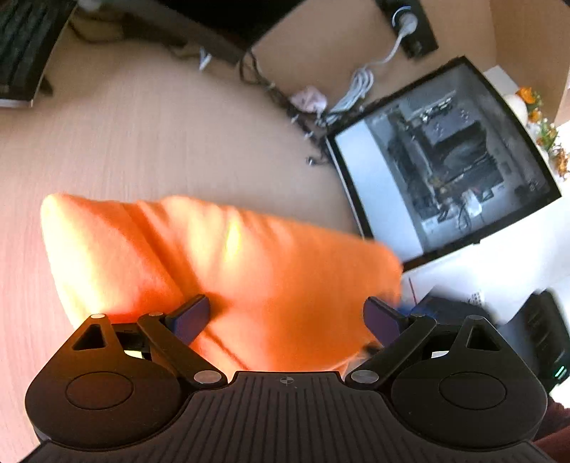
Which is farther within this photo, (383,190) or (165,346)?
(383,190)

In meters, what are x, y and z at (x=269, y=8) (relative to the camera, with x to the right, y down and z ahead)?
(-0.016, -0.221, 0.188)

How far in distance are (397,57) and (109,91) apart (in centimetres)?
56.4

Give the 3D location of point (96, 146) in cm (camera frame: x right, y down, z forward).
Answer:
(-16.6, -7.9, 18.2)

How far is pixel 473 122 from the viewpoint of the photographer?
1.272 feet

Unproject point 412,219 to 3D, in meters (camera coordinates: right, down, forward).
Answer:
(0.233, -0.034, 0.459)

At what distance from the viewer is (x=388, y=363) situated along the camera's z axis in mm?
65

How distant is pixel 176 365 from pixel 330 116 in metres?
0.631

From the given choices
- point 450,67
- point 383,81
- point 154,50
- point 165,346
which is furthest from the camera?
point 383,81

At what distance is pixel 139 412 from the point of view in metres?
0.045

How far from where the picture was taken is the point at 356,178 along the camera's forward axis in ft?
1.781

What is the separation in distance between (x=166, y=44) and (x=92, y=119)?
21.3 centimetres

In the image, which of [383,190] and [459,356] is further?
[383,190]

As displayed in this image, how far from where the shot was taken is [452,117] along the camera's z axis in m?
0.418

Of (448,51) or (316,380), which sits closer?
(316,380)

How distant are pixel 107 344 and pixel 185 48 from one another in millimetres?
439

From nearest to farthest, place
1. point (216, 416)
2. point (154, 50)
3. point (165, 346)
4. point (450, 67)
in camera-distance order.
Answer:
point (216, 416)
point (165, 346)
point (154, 50)
point (450, 67)

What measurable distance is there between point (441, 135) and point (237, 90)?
1.283 feet

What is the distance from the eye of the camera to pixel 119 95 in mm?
217

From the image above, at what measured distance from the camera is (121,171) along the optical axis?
198 mm

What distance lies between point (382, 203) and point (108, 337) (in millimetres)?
507

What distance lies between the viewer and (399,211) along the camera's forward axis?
1.568ft

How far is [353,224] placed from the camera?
0.556 meters
